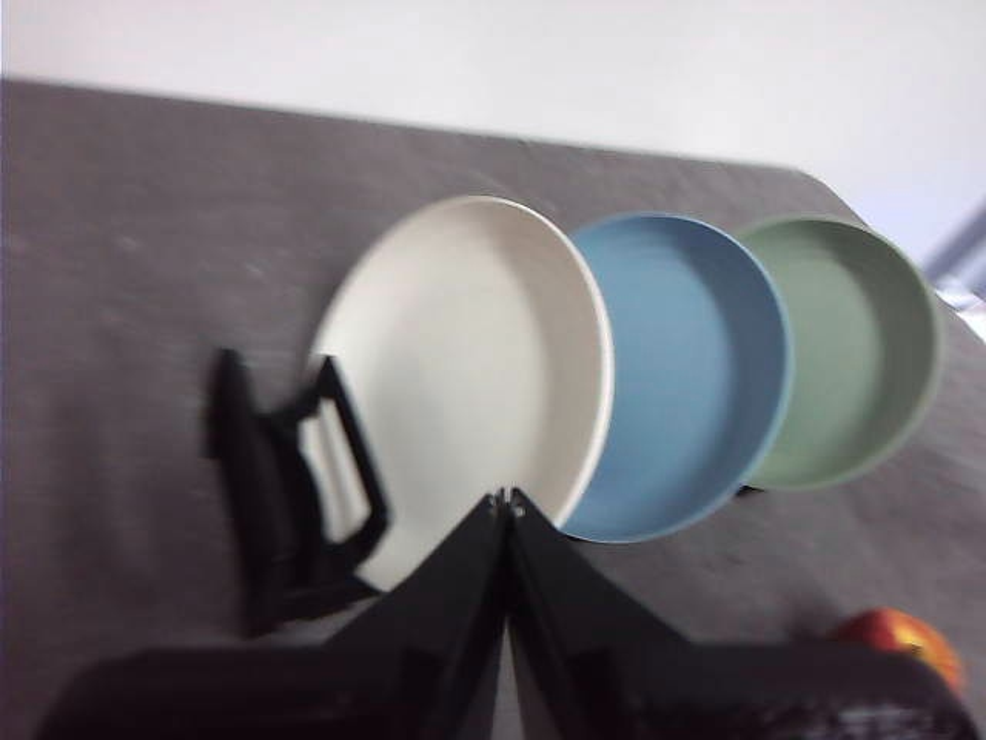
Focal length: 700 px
Input: The yellow plate @ 470,372 sits on which side of the fingers, left or right?
Output: left
Input: please estimate depth for the yellow plate @ 470,372
Report lengths in centimeters.
Output: 37.5 centimetres
